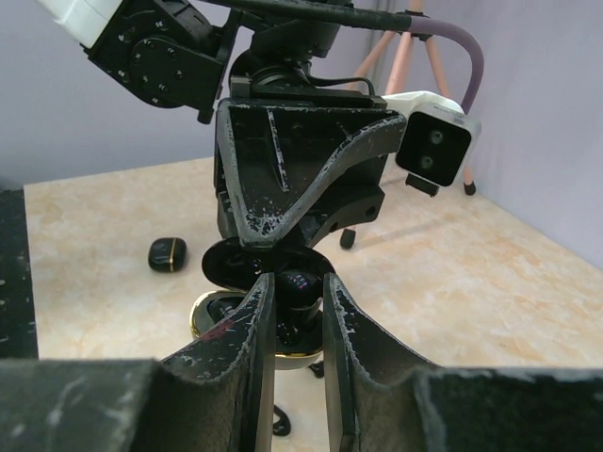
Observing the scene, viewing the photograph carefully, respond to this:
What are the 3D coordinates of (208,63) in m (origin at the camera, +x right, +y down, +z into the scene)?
(-0.058, -0.102, 0.257)

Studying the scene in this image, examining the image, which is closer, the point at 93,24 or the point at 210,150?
the point at 93,24

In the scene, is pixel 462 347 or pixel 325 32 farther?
pixel 462 347

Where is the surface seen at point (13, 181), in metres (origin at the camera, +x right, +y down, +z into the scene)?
(-0.471, -0.073, 0.675)

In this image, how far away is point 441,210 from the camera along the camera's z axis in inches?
27.00

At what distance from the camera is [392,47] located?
2.792ft

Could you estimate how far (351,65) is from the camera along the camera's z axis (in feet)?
2.861

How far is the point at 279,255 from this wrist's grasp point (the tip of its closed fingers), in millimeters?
19

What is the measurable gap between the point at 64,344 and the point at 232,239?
1.099ft

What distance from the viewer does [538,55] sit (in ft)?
2.002

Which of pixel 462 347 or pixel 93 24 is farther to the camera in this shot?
pixel 462 347

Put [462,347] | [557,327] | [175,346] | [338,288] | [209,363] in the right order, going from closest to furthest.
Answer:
[209,363]
[338,288]
[175,346]
[462,347]
[557,327]

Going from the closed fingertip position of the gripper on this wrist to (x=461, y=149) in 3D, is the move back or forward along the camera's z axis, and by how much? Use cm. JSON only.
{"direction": "forward", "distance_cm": 9.3}

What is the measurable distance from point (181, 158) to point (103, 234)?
288 millimetres

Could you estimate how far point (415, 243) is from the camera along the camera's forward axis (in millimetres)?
599

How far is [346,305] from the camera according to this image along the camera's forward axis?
111mm

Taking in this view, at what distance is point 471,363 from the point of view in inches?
16.84

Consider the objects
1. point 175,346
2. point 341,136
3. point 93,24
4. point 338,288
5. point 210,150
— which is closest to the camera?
point 338,288

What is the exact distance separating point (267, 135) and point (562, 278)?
0.546m

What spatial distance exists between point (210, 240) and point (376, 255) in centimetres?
22.9

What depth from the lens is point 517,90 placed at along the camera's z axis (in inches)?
25.59

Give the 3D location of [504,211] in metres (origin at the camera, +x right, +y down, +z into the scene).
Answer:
(0.360, -0.026, 0.709)

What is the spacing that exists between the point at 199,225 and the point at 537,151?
21.33 inches

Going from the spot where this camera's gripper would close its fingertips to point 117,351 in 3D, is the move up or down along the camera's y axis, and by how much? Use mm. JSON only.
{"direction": "down", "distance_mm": 102}

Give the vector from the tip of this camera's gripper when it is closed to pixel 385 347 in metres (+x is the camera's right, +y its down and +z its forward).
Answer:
(0.017, 0.004, -0.065)

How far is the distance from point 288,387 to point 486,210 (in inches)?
19.52

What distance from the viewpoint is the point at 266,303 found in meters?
0.114
